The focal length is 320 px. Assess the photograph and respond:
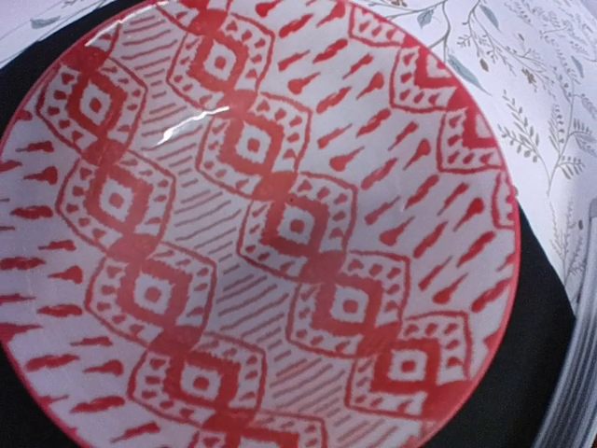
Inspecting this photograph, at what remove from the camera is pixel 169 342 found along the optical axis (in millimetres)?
74

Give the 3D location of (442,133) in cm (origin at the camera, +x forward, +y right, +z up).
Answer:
(7.5, 3.8, 2.3)

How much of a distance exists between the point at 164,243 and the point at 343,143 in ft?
0.208

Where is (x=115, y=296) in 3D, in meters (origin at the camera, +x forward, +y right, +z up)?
(0.073, -0.047, -0.020)

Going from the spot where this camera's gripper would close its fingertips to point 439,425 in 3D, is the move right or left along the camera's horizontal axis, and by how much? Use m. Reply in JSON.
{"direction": "right", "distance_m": 0.025}

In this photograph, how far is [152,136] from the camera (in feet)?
0.288

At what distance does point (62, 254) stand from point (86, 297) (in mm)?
12

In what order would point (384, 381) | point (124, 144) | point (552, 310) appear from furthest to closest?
point (552, 310), point (124, 144), point (384, 381)

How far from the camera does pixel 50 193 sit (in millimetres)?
62

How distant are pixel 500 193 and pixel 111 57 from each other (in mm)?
102

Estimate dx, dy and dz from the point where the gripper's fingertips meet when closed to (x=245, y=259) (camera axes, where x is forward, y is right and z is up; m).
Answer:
(0.003, -0.016, 0.040)

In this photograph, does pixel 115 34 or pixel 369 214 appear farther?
pixel 369 214

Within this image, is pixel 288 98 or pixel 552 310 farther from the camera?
pixel 552 310

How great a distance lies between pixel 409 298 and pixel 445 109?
4.9cm

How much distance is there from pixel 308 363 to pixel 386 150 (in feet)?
0.208

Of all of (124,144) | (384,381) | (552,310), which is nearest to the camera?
(384,381)

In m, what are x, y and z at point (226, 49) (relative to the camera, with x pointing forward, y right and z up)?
(0.082, -0.020, 0.050)

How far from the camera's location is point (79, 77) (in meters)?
0.062

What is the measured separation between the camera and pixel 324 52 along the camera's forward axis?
83 mm

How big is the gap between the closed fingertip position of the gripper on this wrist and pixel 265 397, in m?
0.032

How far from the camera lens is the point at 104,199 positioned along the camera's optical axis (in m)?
0.078

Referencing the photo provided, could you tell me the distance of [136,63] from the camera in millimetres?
72

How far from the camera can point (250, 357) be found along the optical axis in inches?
3.04

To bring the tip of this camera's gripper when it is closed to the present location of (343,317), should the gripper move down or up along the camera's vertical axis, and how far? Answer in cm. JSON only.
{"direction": "up", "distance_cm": 2.5}

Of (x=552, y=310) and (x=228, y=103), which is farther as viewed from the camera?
(x=552, y=310)

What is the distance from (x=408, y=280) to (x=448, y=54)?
0.145 m

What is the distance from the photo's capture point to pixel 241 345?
0.080 meters
